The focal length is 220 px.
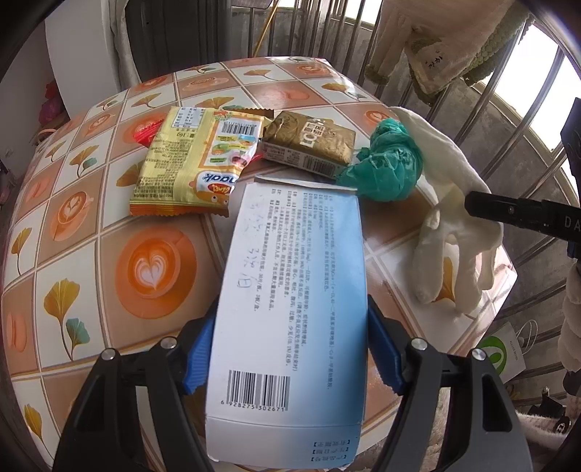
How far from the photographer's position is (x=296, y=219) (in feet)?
0.418

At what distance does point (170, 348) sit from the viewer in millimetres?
69

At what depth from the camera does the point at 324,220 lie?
0.423 ft

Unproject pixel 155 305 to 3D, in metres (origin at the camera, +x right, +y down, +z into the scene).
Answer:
(-0.087, 0.040, 0.121)

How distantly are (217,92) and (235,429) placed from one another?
36.7 cm

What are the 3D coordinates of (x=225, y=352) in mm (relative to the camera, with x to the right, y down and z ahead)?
(-28, 47, 86)

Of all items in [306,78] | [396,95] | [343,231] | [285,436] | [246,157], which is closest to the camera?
[285,436]

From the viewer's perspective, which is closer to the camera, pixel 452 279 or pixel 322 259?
pixel 322 259

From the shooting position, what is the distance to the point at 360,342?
0.093 m

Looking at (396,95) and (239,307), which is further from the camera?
(396,95)

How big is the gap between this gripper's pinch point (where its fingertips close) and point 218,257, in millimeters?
56

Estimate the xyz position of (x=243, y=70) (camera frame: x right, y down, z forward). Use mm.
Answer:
(-85, -318, 311)

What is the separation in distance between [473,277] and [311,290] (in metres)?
0.125

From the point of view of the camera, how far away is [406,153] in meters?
0.144

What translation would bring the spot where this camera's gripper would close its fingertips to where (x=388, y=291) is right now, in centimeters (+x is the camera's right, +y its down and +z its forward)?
(6.9, -0.2, 1.2)

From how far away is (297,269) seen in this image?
0.112 m

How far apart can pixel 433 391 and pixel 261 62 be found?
0.521 meters

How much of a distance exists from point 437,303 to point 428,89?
807 mm

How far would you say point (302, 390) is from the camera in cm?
8.0

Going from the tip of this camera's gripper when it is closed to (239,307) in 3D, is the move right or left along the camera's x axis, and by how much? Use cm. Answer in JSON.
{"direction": "left", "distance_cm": 2.3}

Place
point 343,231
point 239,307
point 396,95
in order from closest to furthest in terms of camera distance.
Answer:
1. point 239,307
2. point 343,231
3. point 396,95

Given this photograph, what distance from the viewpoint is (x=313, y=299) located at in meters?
0.104

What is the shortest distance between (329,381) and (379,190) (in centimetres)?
13.0

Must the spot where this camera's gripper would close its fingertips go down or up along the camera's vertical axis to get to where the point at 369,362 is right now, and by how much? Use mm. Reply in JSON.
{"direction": "down", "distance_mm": 40}

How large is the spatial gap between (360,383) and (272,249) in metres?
0.080

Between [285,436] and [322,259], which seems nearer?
[285,436]

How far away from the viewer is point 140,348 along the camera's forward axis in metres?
0.106
